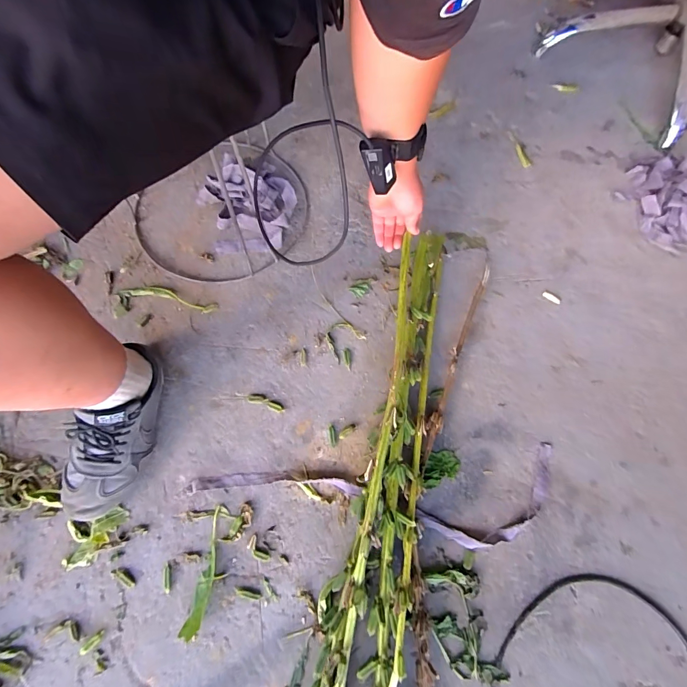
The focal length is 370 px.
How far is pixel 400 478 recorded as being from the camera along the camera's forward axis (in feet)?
1.75

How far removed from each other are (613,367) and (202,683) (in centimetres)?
80.2

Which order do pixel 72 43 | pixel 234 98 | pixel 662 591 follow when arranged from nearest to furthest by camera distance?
pixel 72 43 < pixel 234 98 < pixel 662 591

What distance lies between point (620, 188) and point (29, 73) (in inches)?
39.04

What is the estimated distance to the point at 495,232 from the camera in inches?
29.18

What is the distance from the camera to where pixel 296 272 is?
2.279 ft

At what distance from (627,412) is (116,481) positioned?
83.1 cm

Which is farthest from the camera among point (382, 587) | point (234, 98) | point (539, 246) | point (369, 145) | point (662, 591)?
point (539, 246)

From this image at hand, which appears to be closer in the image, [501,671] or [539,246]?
[501,671]

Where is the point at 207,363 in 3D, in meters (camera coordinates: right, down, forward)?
(-0.235, 0.035, 0.631)

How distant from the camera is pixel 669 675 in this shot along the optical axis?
0.52 meters

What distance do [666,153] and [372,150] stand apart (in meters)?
0.79

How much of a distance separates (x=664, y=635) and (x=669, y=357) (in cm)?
44.1

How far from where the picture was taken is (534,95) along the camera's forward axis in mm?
880

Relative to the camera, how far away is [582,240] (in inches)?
29.03

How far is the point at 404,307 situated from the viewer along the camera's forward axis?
59.1cm

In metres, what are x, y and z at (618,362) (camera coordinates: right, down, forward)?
(0.494, 0.034, 0.657)

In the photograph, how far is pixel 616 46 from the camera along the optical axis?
93.4 centimetres

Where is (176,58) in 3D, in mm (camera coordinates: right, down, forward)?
(-99, -169, 216)

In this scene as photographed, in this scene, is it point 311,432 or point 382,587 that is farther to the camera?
point 311,432

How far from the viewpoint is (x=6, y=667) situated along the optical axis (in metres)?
0.47

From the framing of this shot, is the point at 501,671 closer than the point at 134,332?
Yes

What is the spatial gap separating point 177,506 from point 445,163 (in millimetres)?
835
